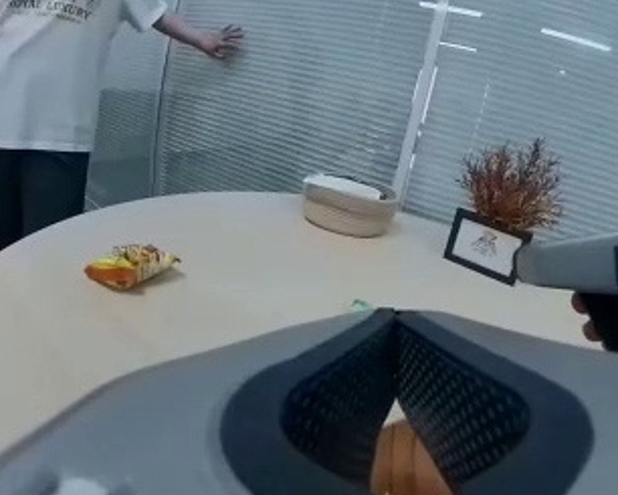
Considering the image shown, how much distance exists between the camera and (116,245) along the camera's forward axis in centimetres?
44.9

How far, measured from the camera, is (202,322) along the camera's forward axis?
359mm

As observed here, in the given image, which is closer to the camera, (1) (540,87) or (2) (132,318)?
(2) (132,318)

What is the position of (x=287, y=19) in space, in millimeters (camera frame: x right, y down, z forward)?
(-105, -721, 821)

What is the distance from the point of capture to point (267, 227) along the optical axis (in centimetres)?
59.9

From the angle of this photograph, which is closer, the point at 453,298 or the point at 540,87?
the point at 453,298

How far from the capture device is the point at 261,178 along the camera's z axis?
1072mm

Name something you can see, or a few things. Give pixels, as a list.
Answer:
- person (49, 77)

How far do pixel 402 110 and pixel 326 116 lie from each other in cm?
24.4

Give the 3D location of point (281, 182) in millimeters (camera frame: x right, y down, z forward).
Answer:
(-96, -215, 1036)

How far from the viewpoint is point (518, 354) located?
69 mm

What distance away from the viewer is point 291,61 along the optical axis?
34.09 inches

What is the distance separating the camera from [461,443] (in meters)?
0.075

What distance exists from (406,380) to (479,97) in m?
0.786

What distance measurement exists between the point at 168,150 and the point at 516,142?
1329mm

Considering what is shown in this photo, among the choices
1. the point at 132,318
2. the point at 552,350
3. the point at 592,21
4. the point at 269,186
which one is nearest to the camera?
the point at 552,350

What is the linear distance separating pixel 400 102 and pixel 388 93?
0.044 metres

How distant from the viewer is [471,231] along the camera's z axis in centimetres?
53.0
